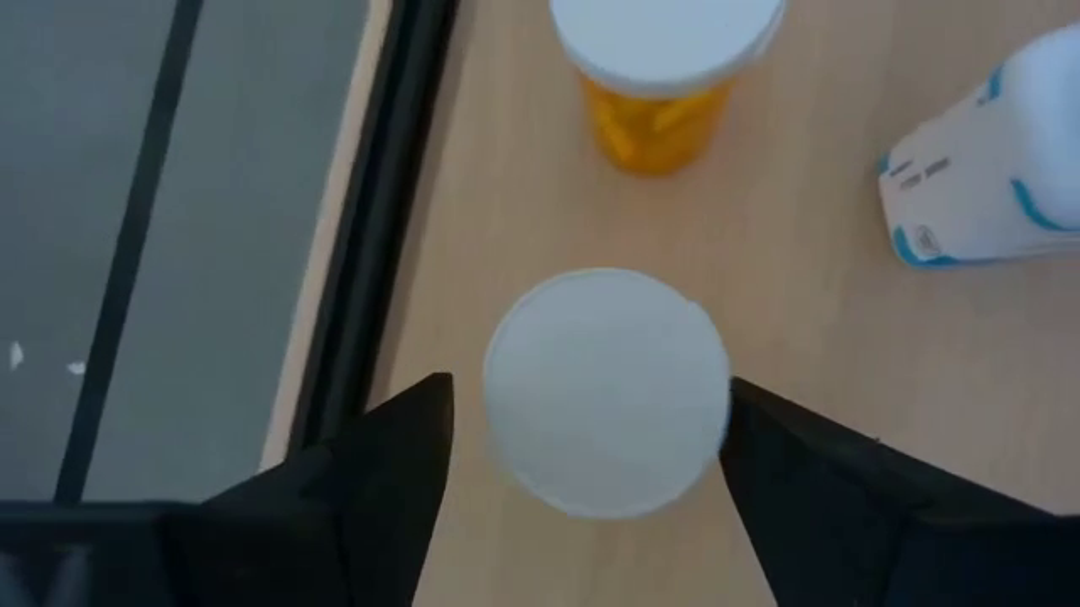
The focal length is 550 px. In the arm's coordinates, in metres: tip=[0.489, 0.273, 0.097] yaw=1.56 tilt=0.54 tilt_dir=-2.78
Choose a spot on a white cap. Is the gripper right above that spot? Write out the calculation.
White cap: pixel (604, 363)
Where the gripper would land: (593, 403)
Gap right in the image ≈ 0.004 m
Gap up in the image ≈ 0.007 m
Image right, in the arm's axes = (cos(yaw), sin(yaw)) = (cos(1.56), sin(1.56)) = (0.011, 1.000)
Image up, in the arm's axes = (-sin(yaw), cos(yaw)) = (-1.000, 0.011)
Move = gap right · image right + gap up · image up = 0.004 · (0.011, 1.000) + 0.007 · (-1.000, 0.011) = (-0.007, 0.004) m
Goal = tip + move = (0.489, 0.273) + (-0.007, 0.004) = (0.482, 0.277) m
Length of the move = √((-0.007)² + 0.004²) = 0.008 m
Lined up (within 0.02 m)? 0.008 < 0.02, so yes
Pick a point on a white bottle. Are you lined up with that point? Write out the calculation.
White bottle: pixel (981, 174)
Where the gripper would land: (593, 403)
Gap right in the image ≈ 0.079 m
Gap up in the image ≈ 0.046 m
Image right, in the arm's axes = (cos(yaw), sin(yaw)) = (cos(1.56), sin(1.56)) = (0.011, 1.000)
Image up, in the arm's axes = (-sin(yaw), cos(yaw)) = (-1.000, 0.011)
Move = gap right · image right + gap up · image up = 0.079 · (0.011, 1.000) + 0.046 · (-1.000, 0.011) = (-0.045, 0.080) m
Goal = tip + move = (0.489, 0.273) + (-0.045, 0.080) = (0.444, 0.353) m
Length of the move = √((-0.045)² + 0.080²) = 0.092 m
Lined up (within 0.02 m)? 0.092 ≥ 0.02, so no
